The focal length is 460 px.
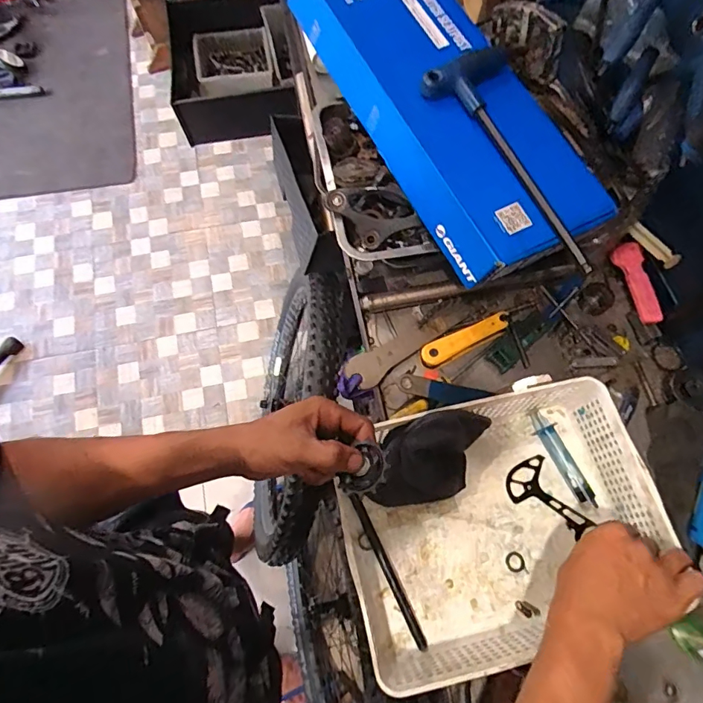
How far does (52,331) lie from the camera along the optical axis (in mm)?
1495

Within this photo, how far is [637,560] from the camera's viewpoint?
0.411 metres

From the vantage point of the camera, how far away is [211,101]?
0.948 meters

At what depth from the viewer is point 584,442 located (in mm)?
570

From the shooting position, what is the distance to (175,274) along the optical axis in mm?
1599

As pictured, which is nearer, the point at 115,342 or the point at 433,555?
the point at 433,555

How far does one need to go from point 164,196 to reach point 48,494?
1.533 m

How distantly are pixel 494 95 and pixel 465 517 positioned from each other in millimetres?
506

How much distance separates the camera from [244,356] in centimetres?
152.5

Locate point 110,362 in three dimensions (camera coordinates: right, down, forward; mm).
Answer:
(-781, 35, 1482)

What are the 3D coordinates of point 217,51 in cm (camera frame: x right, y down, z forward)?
(-32.6, -73.1, 111.5)

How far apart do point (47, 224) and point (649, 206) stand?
184.5 cm

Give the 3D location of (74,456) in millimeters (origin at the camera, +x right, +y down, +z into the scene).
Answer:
(-239, 91, 395)

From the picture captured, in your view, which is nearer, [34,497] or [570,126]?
[34,497]

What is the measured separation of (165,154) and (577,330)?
1647 mm

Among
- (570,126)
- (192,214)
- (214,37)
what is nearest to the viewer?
(570,126)

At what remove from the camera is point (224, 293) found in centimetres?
157.5

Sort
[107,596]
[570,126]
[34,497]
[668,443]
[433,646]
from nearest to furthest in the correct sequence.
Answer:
[107,596] → [34,497] → [433,646] → [668,443] → [570,126]

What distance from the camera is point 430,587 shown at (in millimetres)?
511

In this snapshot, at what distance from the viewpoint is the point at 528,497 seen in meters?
0.554

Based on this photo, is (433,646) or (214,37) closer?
(433,646)

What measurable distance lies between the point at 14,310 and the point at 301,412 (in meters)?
1.541

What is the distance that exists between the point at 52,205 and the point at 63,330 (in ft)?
1.679
